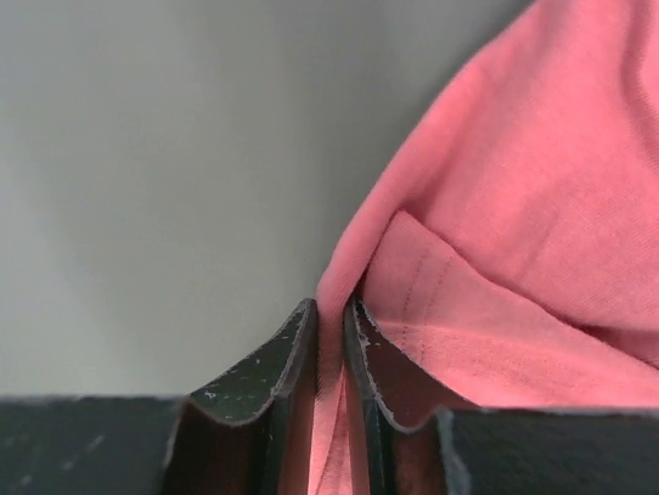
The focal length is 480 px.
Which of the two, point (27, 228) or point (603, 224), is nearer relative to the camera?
point (603, 224)

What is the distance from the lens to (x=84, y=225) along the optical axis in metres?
0.172

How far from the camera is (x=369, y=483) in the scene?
0.068 meters

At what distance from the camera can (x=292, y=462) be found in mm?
78

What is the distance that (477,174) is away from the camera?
0.131 metres

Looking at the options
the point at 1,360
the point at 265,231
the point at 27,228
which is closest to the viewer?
the point at 265,231

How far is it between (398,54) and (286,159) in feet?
0.144

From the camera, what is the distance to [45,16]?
0.501 ft

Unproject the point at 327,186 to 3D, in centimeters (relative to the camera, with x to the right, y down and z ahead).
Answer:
(0.0, -1.8, 14.2)

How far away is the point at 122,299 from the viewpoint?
0.178 metres

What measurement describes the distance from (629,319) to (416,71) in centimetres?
9.6

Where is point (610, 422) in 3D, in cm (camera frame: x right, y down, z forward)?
(2.0, 1.2, 3.3)

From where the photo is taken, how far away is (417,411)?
0.070m

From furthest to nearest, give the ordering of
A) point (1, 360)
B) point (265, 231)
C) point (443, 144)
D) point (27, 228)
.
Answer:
point (1, 360), point (27, 228), point (265, 231), point (443, 144)

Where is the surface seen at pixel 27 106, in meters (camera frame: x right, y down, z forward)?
(-0.104, -0.049, 0.165)

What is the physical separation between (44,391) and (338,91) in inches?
6.91

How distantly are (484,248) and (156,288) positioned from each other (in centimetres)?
11.3

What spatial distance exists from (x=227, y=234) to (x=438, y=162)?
7.1 cm

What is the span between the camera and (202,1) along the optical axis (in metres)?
0.137

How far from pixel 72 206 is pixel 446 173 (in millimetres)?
131

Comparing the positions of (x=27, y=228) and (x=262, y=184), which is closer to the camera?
(x=262, y=184)

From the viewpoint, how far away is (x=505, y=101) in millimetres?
125

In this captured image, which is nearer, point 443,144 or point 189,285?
point 443,144
